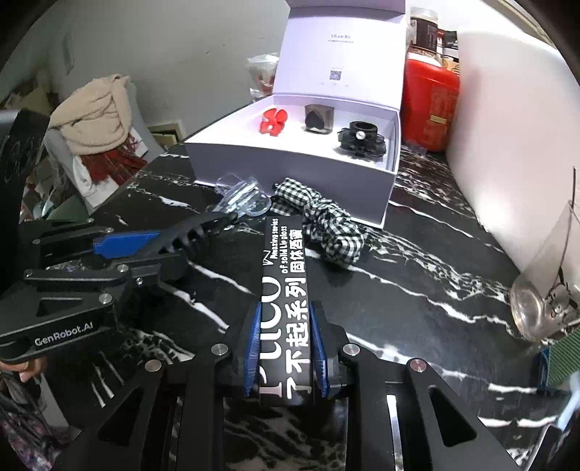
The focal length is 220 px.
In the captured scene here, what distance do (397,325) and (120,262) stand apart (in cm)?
18.3

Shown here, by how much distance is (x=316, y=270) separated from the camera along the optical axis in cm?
17.0

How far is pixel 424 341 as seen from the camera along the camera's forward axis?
0.125m

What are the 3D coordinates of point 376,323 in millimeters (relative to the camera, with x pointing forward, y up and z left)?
(139, -52, -63)

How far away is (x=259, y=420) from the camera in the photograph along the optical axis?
0.104 metres

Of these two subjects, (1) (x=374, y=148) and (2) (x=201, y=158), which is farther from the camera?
(1) (x=374, y=148)

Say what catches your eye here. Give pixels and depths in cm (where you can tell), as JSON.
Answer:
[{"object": "red can", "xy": [430, 105], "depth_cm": 23.8}, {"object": "checked scrunchie", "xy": [323, 225], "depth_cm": 16.5}, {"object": "glass", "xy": [547, 290]}, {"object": "black carton", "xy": [285, 290], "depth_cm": 11.9}]

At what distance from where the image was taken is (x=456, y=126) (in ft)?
0.774

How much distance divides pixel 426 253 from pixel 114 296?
0.230 m

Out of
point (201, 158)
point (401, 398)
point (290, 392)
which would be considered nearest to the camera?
point (401, 398)

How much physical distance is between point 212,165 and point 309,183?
0.376ft

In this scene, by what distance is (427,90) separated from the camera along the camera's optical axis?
8.75 inches

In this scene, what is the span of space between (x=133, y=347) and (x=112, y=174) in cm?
83.7

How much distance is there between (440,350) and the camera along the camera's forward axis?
4.66 inches

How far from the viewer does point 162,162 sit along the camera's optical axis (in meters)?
0.318

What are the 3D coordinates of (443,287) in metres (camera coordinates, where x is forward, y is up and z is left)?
(0.149, -0.033, -0.131)

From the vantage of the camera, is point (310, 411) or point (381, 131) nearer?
point (310, 411)

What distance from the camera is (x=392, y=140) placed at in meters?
0.282
